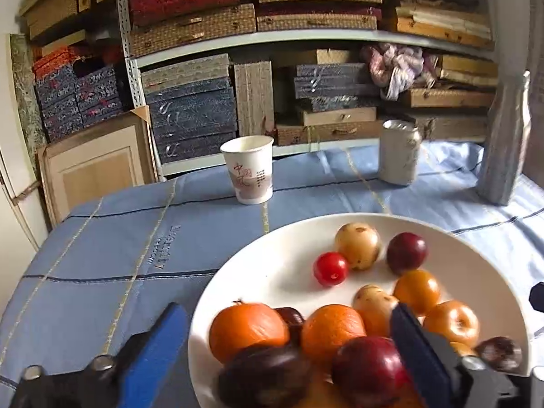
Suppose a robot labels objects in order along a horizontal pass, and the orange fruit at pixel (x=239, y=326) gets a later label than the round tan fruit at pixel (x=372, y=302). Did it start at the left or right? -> Right.
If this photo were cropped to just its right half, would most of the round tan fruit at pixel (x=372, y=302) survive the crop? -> Yes.
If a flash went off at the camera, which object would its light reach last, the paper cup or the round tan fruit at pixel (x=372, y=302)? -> The paper cup.
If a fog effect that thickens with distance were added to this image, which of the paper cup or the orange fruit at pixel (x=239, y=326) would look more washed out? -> The paper cup.
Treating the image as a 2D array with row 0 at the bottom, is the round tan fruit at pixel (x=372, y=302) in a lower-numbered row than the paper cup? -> Yes.
